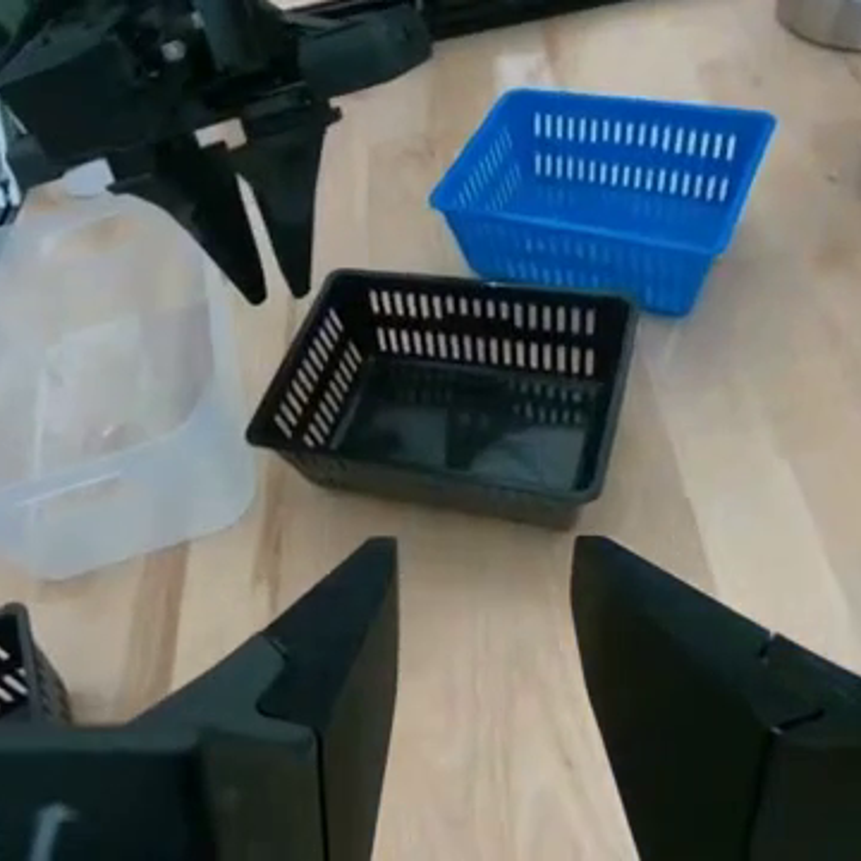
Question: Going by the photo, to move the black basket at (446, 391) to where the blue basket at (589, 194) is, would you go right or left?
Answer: Right.

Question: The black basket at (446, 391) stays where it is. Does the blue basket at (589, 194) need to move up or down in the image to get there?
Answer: Down.

